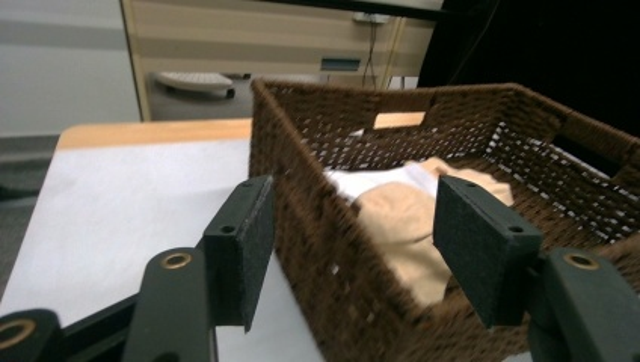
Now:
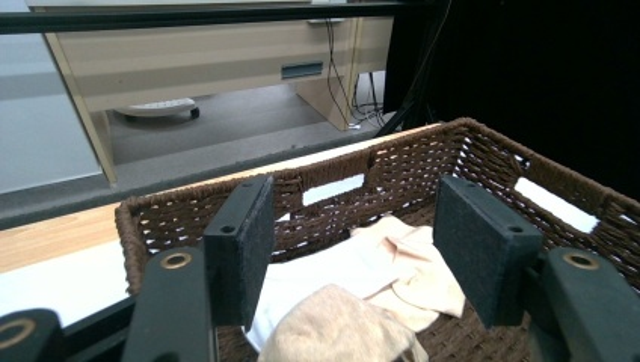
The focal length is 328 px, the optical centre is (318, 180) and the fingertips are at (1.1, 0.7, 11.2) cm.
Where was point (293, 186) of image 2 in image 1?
[372, 104]
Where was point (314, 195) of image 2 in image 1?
[384, 120]
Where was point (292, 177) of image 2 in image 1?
[373, 95]
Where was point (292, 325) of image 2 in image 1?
[370, 197]
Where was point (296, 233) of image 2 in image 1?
[365, 148]
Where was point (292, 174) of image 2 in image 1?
[373, 92]
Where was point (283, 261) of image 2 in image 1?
[349, 171]
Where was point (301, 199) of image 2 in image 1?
[374, 119]
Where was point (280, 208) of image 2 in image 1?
[357, 123]
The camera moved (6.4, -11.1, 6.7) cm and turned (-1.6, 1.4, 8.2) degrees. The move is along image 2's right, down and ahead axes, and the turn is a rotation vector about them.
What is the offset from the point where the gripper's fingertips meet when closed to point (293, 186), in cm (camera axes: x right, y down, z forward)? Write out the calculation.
In image 1: (372, 104)
Lens distortion: small
With the camera's turn undone = (372, 104) rotated by (1.6, -1.4, -8.2) degrees = (352, 88)
Shift in y = 88 - 186 = -98 px
Pixels from centre = 88 - 180 = -92 px
Depth = (focal length * move down - pixels from centre * move ahead) / shift = (328 * (-11.1) - (-92) * 6.7) / (-98) = (-3640.8 - (-616.4)) / (-98) = -3024.4 / (-98) = 30.9 cm
Right of the camera = (x - centre x) * depth / focal length = (293 - 318) * 30.9 / 328 = -2.4 cm
Down from the camera = (y - centre y) * depth / focal length = (186 - 180) * 30.9 / 328 = 0.6 cm
Offset = (right, down, depth) - fingertips = (-2.4, 0.6, 30.9) - (1.1, 0.7, 11.2) = (-3.5, -0.1, 19.7) cm
Between the fingers? no
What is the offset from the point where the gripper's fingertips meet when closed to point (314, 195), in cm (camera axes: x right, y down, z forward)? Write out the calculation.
In image 1: (384, 120)
Lens distortion: small
With the camera's turn undone = (384, 120) rotated by (1.6, -1.4, -8.2) degrees = (366, 103)
Shift in y = 103 - 195 = -92 px
Pixels from centre = 103 - 180 = -77 px
Depth = (focal length * move down - pixels from centre * move ahead) / shift = (328 * (-11.1) - (-77) * 6.7) / (-92) = (-3640.8 - (-515.9)) / (-92) = -3124.9 / (-92) = 34.0 cm
Right of the camera = (x - centre x) * depth / focal length = (314 - 318) * 34.0 / 328 = -0.4 cm
Down from the camera = (y - centre y) * depth / focal length = (195 - 180) * 34.0 / 328 = 1.6 cm
Offset = (right, down, depth) - fingertips = (-0.4, 1.6, 34.0) - (1.1, 0.7, 11.2) = (-1.5, 0.9, 22.8) cm
Between the fingers? no
